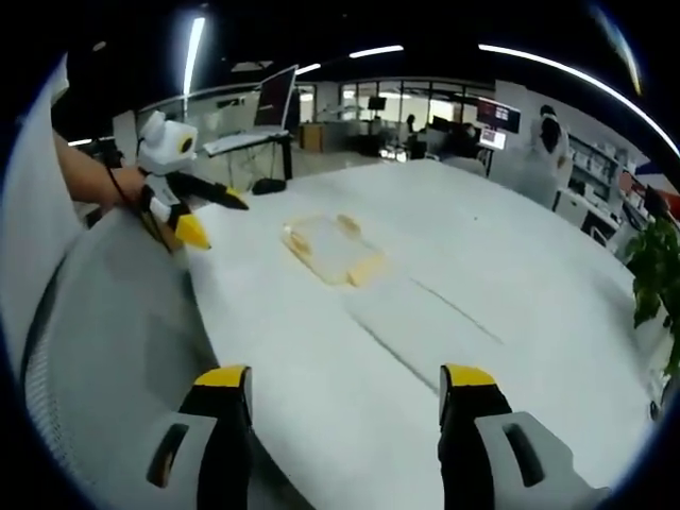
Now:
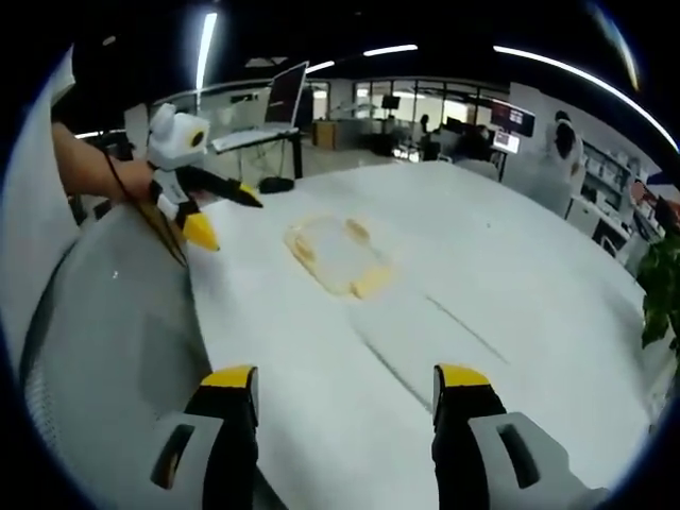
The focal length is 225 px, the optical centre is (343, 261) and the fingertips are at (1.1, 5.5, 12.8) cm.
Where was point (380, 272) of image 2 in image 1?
[373, 263]
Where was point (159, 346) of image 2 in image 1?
[161, 345]
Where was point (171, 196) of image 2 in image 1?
[163, 199]
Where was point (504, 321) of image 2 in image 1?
[497, 307]
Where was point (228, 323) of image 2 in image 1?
[224, 320]
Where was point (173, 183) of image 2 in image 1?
[164, 187]
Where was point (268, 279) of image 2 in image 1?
[264, 274]
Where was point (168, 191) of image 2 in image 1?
[160, 195]
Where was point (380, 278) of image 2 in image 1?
[373, 269]
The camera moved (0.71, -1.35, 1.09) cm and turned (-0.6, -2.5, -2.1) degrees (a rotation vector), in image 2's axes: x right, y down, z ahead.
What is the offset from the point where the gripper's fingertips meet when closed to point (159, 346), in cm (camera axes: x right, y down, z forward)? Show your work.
Match in image 1: (161, 345)
Lens distortion: too large to triangulate
Depth: about 19.3 cm
Right of the camera: about -22.6 cm
Down from the camera: about 10.6 cm
Offset = (right, down, depth) - fingertips = (-22.6, 10.6, 19.3) - (1.1, 5.5, 12.8) = (-23.7, 5.1, 6.5) cm
If I closed now, would that point be between the fingertips? no
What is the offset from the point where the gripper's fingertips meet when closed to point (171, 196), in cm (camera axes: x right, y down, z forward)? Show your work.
Match in image 1: (163, 199)
Lens distortion: too large to triangulate
Depth: about 19.1 cm
Right of the camera: about -19.4 cm
Down from the camera: about -7.4 cm
Offset = (right, down, depth) - fingertips = (-19.4, -7.4, 19.1) - (1.1, 5.5, 12.8) = (-20.5, -12.9, 6.3) cm
If I closed now, would that point be between the fingertips? no
